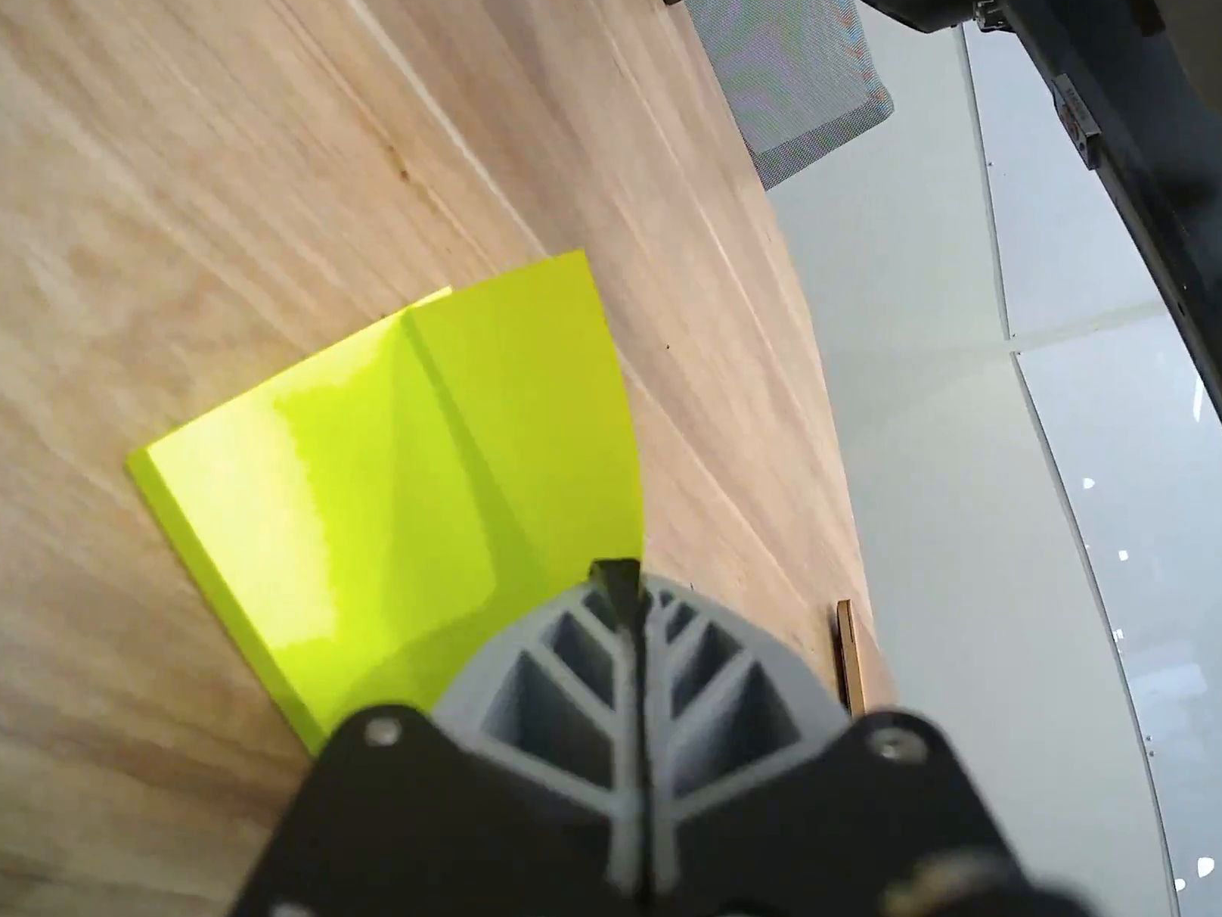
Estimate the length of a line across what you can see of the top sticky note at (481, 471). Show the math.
Actual size ≈ 7.4 cm
Edges: (218, 614), (626, 393)
Size in the image = sqrt((626 - 218)^2 + (614 - 393)^2) = 464 px
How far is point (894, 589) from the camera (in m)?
2.52
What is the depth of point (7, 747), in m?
0.07
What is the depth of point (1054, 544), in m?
2.38
